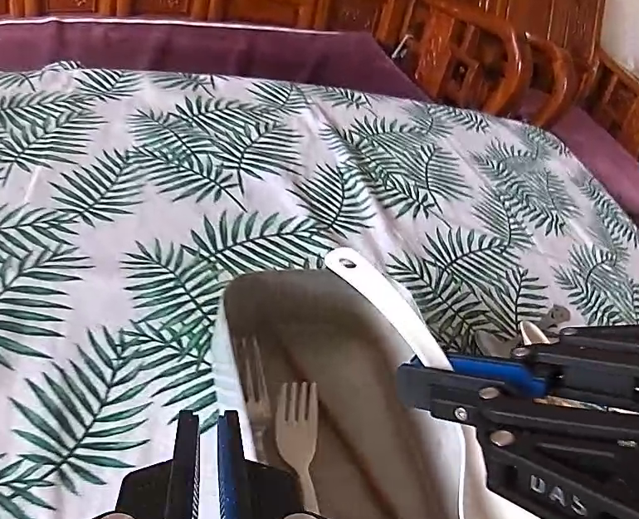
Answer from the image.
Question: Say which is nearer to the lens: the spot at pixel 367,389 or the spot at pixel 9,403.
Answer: the spot at pixel 9,403

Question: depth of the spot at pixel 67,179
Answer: 0.388m

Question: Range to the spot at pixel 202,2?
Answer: 1.096m

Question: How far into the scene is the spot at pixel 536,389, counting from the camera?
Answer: 0.179m

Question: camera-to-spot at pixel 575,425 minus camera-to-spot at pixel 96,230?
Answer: -0.220m

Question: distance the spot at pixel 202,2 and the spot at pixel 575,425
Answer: 1.218m

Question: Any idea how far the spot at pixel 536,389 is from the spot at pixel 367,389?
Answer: 0.156m

